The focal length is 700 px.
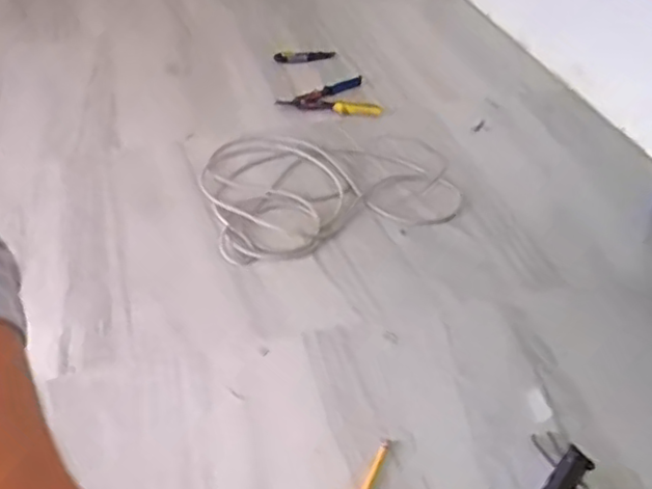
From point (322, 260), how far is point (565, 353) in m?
0.44

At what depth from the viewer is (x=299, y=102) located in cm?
172.7

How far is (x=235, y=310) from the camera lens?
1.16 m

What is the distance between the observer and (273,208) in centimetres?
139.1

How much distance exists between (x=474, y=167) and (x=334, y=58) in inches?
20.89

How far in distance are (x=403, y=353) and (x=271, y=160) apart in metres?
0.61

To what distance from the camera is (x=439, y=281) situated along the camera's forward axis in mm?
1264

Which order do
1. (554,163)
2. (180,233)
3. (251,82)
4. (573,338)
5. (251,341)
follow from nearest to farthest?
(251,341)
(573,338)
(180,233)
(554,163)
(251,82)

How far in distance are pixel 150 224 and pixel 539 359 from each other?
30.96 inches

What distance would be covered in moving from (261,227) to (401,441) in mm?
530

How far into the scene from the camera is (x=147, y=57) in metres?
1.90

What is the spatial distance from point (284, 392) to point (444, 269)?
436 mm

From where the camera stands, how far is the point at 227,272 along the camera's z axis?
1.24m

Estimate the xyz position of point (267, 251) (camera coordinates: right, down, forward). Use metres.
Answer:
(-0.108, 0.013, 1.284)

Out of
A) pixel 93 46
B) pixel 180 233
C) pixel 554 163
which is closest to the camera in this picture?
pixel 180 233

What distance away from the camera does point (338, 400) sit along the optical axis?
101.3 cm

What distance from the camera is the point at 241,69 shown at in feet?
6.10

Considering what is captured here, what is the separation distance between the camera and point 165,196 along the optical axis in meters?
1.46

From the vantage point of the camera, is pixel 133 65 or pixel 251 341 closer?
pixel 251 341

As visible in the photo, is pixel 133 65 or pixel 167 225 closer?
pixel 167 225

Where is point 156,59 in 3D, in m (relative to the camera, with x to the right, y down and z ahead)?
(-0.462, -0.504, 1.880)

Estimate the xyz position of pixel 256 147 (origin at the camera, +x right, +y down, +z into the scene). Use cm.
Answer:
(-15.7, -21.9, 158.2)

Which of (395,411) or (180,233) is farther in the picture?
(180,233)
